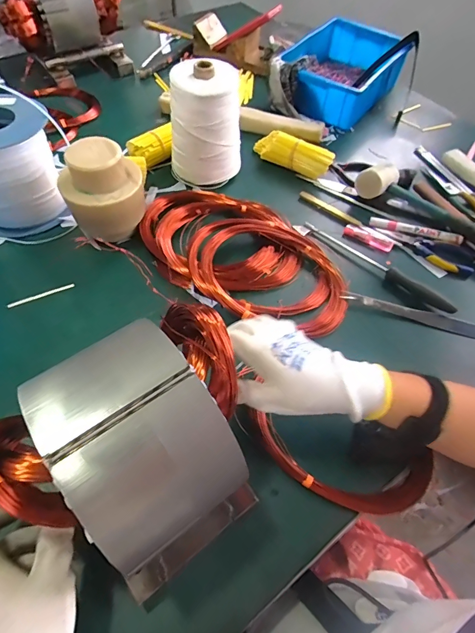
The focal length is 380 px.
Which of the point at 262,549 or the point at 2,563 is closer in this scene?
the point at 2,563

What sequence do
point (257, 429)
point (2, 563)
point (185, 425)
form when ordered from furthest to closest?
point (257, 429) > point (2, 563) > point (185, 425)

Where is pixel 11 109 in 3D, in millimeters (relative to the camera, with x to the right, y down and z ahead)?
(-312, -287, 526)

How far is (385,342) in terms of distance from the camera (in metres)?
0.523

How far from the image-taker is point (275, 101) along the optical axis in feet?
2.554

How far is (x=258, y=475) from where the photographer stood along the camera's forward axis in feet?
1.320

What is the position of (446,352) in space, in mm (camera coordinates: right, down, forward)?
(286, 50, 521)

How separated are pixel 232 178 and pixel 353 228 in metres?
0.232

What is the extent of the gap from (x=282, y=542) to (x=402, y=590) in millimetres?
179

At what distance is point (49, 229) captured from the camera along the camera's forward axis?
590 millimetres

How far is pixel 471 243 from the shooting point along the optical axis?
23.86 inches

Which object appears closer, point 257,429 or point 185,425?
point 185,425

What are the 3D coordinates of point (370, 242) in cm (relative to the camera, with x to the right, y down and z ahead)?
(21.3, -11.9, 60.9)

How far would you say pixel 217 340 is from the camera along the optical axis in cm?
28.4

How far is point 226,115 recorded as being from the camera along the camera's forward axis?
1.907ft

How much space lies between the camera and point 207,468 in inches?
9.79

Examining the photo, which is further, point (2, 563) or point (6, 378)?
point (6, 378)

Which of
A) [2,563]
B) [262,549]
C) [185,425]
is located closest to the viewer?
[185,425]

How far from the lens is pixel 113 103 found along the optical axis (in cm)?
92.4

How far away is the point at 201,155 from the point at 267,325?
36.1 cm

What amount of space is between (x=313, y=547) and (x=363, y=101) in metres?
0.778

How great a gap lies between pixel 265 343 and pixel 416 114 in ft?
2.693

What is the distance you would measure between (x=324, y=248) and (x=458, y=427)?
30.6 cm
